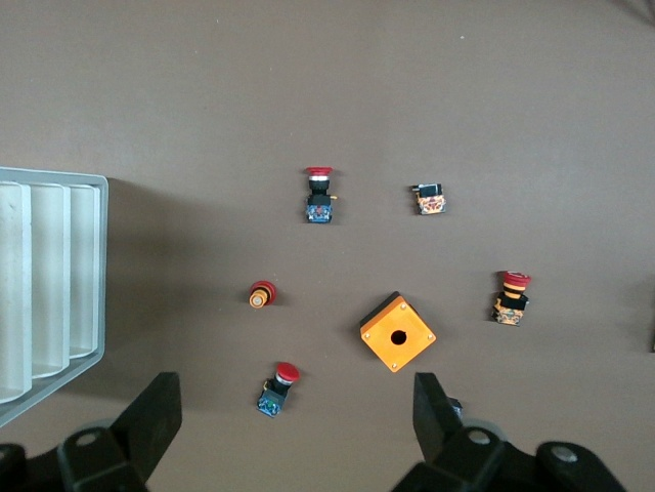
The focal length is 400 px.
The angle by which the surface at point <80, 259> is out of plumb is 11°.
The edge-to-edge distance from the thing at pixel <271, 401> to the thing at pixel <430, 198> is 11.7 inches.
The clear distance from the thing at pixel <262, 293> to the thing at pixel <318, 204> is 4.4 inches.
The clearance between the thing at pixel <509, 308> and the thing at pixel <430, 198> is 4.9 inches.
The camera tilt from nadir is 8°.
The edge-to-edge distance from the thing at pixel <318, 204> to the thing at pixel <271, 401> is 8.6 inches.
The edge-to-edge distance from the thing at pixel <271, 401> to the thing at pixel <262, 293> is 3.8 inches.
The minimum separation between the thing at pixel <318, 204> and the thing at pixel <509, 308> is 10.4 inches.
